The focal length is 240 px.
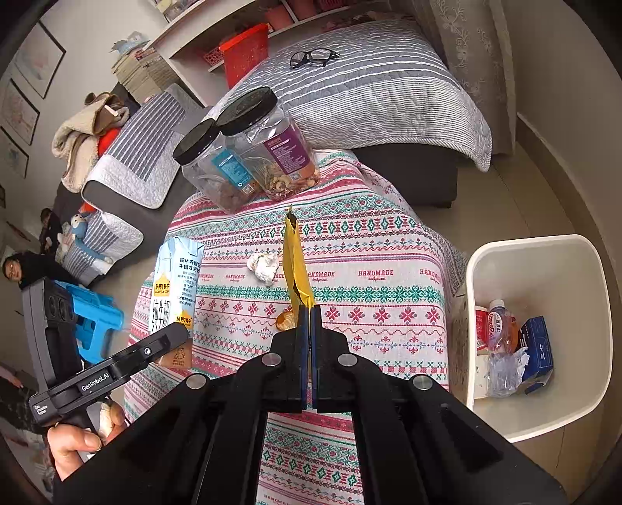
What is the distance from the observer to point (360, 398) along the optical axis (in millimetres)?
61

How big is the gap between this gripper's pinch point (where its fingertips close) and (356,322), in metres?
0.14

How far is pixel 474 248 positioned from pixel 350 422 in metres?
0.47

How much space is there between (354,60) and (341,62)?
0.078 feet

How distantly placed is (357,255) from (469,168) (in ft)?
1.77

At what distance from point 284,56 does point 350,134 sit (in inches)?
15.90

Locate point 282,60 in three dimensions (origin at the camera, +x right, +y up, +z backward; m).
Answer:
(-0.075, 0.512, -0.476)

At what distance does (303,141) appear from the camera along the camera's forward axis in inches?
13.61

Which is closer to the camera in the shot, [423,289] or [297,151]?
[423,289]

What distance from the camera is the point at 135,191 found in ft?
2.22

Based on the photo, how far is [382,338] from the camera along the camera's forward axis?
0.23 metres

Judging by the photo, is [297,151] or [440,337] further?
[297,151]

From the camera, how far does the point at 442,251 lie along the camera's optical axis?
0.944ft

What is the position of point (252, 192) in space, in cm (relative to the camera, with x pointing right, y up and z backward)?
(-10.3, 10.8, -40.8)

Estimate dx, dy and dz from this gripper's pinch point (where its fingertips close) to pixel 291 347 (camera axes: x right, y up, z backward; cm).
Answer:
(-0.9, -0.1, 3.7)

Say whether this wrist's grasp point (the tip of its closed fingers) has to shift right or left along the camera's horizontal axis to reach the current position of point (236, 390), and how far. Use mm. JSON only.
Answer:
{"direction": "left", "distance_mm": 24}

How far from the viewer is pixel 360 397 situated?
61 mm

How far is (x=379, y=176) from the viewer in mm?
379

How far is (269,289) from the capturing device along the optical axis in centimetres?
32.1

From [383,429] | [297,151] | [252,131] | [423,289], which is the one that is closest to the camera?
[383,429]

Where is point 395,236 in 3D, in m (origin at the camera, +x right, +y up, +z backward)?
(0.102, 0.021, -0.277)

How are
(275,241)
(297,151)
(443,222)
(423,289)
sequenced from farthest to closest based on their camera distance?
(443,222), (275,241), (297,151), (423,289)

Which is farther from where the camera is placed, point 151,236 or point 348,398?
point 151,236

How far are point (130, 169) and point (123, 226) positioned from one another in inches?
9.66

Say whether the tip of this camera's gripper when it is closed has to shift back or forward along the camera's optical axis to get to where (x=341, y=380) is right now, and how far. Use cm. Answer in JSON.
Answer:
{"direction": "back", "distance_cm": 5.5}

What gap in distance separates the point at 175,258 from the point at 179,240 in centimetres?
1.7

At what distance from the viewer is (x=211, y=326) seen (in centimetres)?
33.6
